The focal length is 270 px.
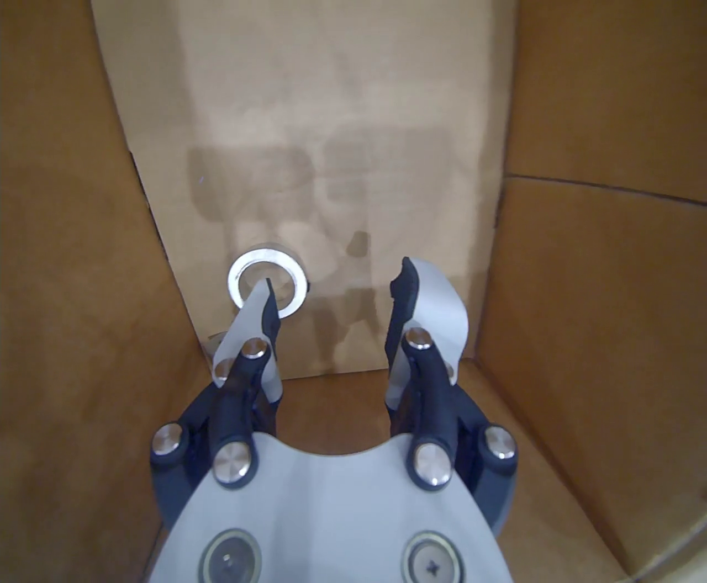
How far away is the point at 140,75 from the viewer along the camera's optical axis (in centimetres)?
12.7

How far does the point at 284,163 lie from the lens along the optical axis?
149 mm

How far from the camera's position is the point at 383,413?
0.606 ft

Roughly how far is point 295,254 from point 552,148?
0.493ft

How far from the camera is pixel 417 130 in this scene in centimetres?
14.5

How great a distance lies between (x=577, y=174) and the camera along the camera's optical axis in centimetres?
10.9

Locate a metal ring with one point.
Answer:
(269,257)

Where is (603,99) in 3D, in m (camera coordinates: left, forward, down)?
(-0.104, 0.091, -0.071)

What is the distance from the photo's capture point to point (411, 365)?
8.1cm

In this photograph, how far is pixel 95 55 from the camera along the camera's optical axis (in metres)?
0.117

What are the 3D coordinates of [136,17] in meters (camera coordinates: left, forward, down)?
(0.100, 0.115, -0.129)

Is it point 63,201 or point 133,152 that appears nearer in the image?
point 63,201

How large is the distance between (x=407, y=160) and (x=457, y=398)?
0.425ft

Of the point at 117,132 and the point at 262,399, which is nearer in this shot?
the point at 262,399

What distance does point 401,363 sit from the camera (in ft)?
0.278

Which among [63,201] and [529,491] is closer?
[63,201]

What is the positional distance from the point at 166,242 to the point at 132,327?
2.23 inches

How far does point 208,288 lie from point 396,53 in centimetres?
17.7
